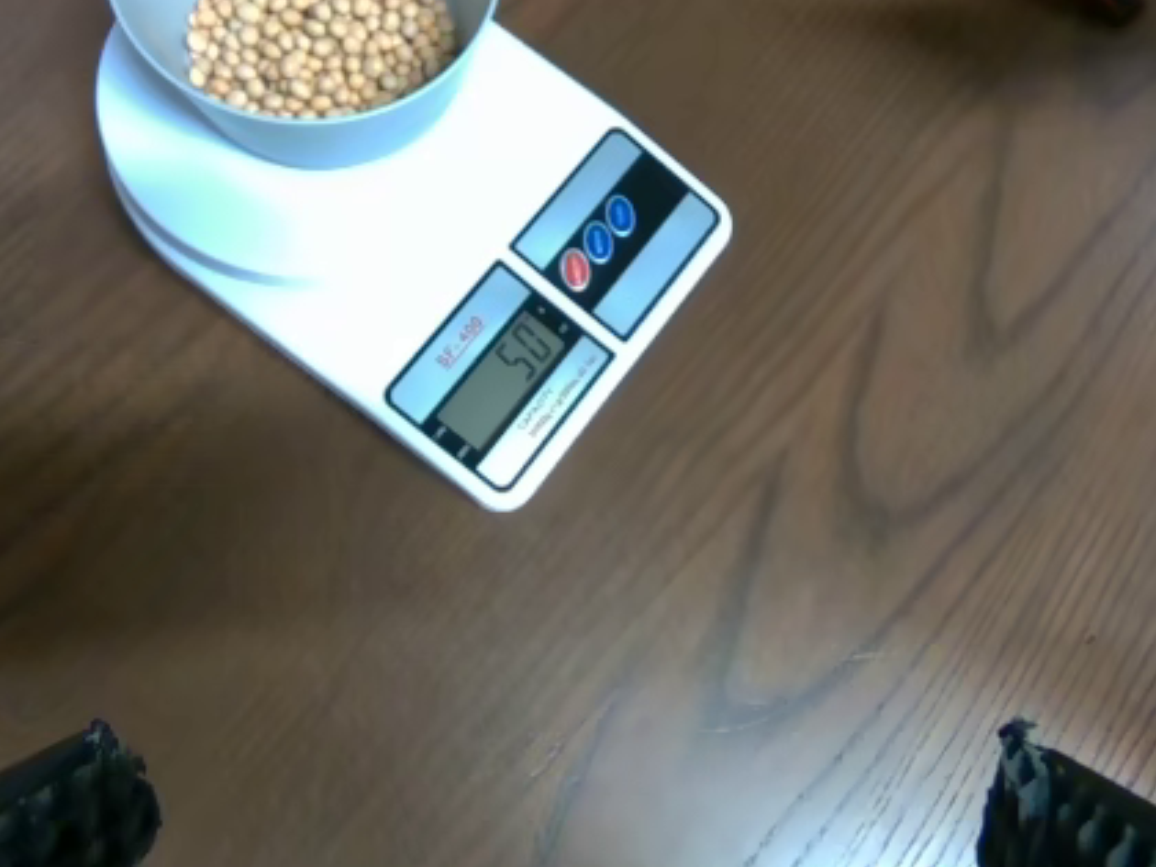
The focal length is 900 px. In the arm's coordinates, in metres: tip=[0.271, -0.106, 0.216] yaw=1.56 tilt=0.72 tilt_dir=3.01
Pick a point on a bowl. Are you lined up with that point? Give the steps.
Bowl: pixel (331, 144)
Spot straight below the gripper: (499, 737)
Error right in the picture ≈ -0.060 m
Error up in the picture ≈ 0.181 m
Picture right, in the arm's axes = (cos(yaw), sin(yaw)) = (cos(1.56), sin(1.56)) = (0.011, 1.000)
Picture up, in the arm's axes = (-sin(yaw), cos(yaw)) = (-1.000, 0.011)
Move = error right × picture right + error up × picture up = -0.060 × (0.011, 1.000) + 0.181 × (-1.000, 0.011) = (-0.182, -0.058) m
New position = tip + move = (0.271, -0.106) + (-0.182, -0.058) = (0.089, -0.164) m
Distance to move = √((-0.182)² + (-0.058)²) = 0.191 m
Lined up (within 0.02 m)? 0.191 ≥ 0.02, so no
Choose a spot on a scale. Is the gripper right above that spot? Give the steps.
Scale: pixel (466, 273)
Spot straight below the gripper: (499, 737)
Error right in the picture ≈ -0.017 m
Error up in the picture ≈ 0.163 m
Picture right, in the arm's axes = (cos(yaw), sin(yaw)) = (cos(1.56), sin(1.56)) = (0.011, 1.000)
Picture up, in the arm's axes = (-sin(yaw), cos(yaw)) = (-1.000, 0.011)
Move = error right × picture right + error up × picture up = -0.017 × (0.011, 1.000) + 0.163 × (-1.000, 0.011) = (-0.163, -0.015) m
New position = tip + move = (0.271, -0.106) + (-0.163, -0.015) = (0.108, -0.121) m
Distance to move = √((-0.163)² + (-0.015)²) = 0.164 m
Lined up (within 0.02 m)? 0.164 ≥ 0.02, so no
